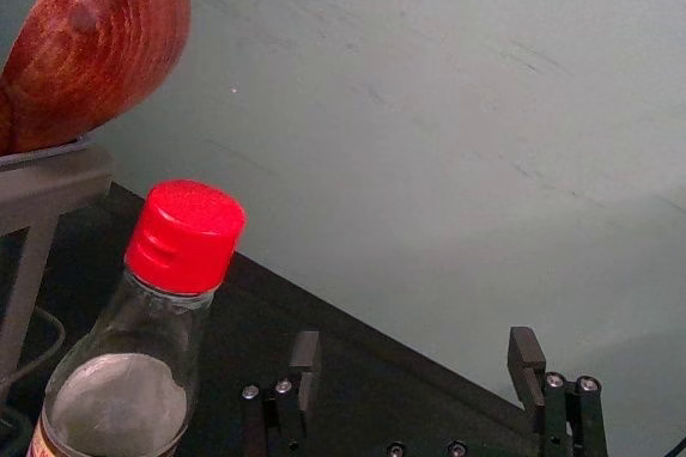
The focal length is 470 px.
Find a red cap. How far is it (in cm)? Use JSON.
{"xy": [189, 226], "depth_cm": 12.6}
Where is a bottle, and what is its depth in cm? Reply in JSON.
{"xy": [121, 394], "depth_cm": 14.3}
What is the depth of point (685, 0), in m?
0.569
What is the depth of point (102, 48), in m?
0.114
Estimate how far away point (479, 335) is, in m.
0.724
